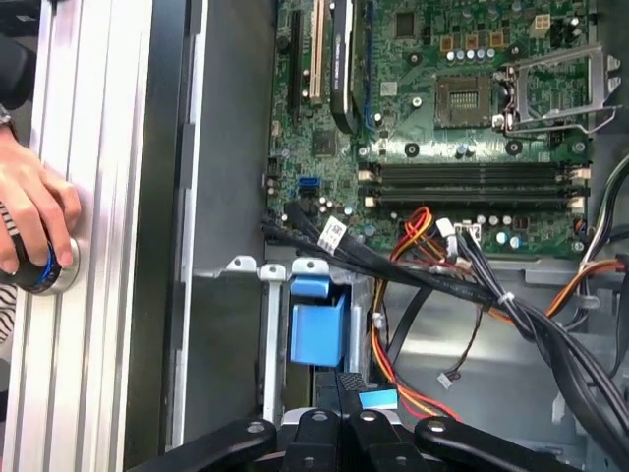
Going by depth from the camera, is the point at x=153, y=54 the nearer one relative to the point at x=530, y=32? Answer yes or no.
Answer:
Yes
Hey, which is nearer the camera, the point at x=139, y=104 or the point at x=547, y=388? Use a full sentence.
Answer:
Comparing how far the point at x=139, y=104 and the point at x=547, y=388 are from the camera, the nearer is the point at x=547, y=388.
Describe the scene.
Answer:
An open computer case shows a green motherboard at the top, with bundles of black, red, yellow and orange cables below it. Dark gripper parts reach in from the bottom edge, near a blue plastic piece. On the left, a person's hand holds a round dark object against a silver metal rail.
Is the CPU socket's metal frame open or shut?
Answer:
The metal frame is open, swung away from the socket.
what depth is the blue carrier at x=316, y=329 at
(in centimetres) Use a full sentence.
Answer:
In this image, the depth of the blue carrier at x=316, y=329 is roughly 17.9 cm.
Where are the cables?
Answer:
Inside an open computer case
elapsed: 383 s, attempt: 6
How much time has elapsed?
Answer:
383 s
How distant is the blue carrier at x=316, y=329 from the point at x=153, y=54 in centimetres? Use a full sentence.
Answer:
The point at x=153, y=54 and the blue carrier at x=316, y=329 sit about 15.4 cm from each other.
